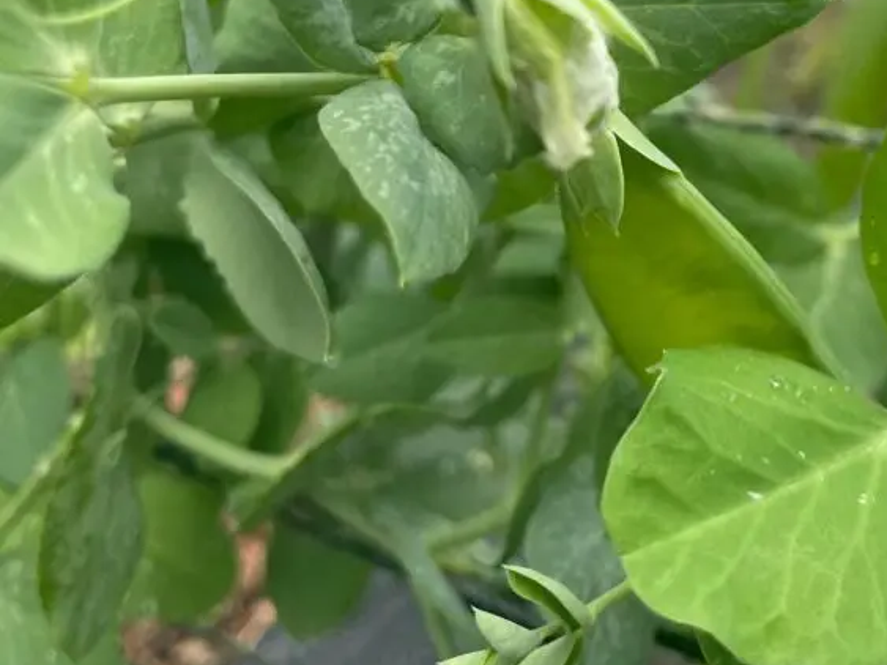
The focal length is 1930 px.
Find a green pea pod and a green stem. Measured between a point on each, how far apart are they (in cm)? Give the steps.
Green pea pod: pixel (679, 271), depth ≈ 25.0 cm
Green stem: pixel (208, 87), depth ≈ 23.0 cm
Gap across the image ≈ 6.2 cm
Depth gap = 25.0 − 23.0 = 2.0 cm
Straight-line distance = √(gap across the image² + depth gap²) = √(6.2² + 2.0²) = 6.5 cm
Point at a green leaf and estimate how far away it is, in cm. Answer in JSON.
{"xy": [785, 519], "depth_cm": 23.1}
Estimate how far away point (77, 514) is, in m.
0.286
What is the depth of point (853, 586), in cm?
22.6
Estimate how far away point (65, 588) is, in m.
0.282
